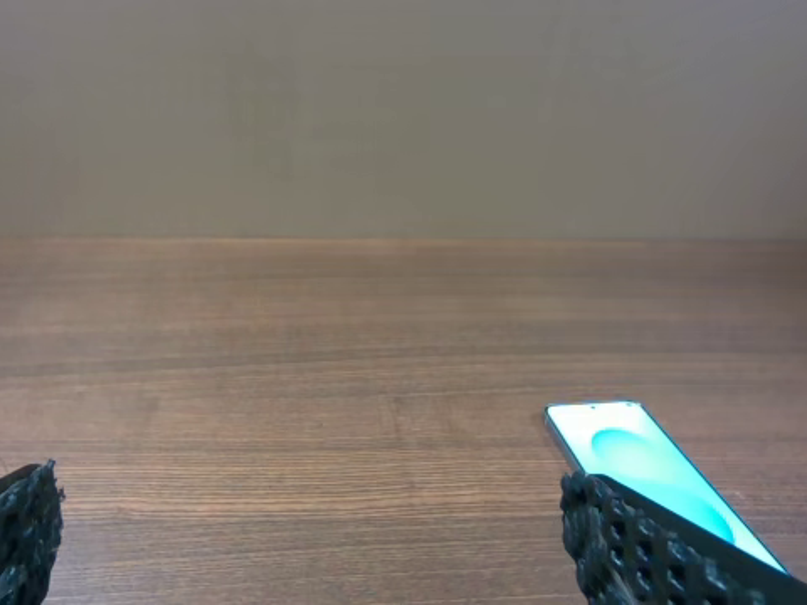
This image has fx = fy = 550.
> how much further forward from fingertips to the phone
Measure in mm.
196 millimeters.
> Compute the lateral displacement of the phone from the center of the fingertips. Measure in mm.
Right: 184 millimeters.
